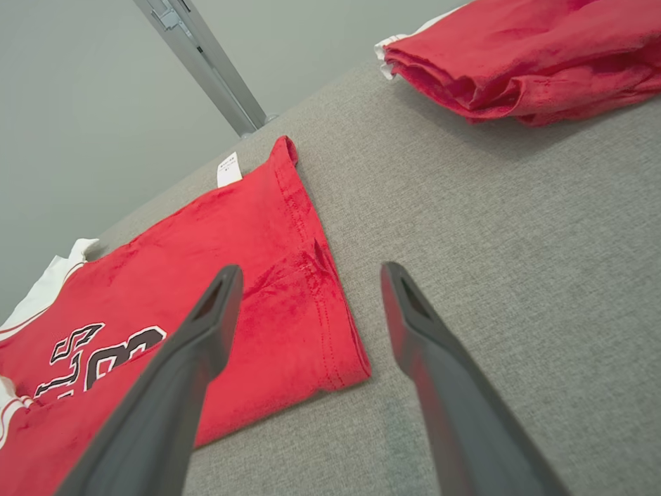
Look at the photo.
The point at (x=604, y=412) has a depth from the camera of 0.141m.
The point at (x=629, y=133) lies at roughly 0.201m from the camera.
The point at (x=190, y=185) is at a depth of 0.392m.
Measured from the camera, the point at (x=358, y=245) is 0.227m away.
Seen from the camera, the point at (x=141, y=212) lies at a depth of 0.416m.
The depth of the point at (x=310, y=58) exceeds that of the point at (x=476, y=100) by 0.432m.
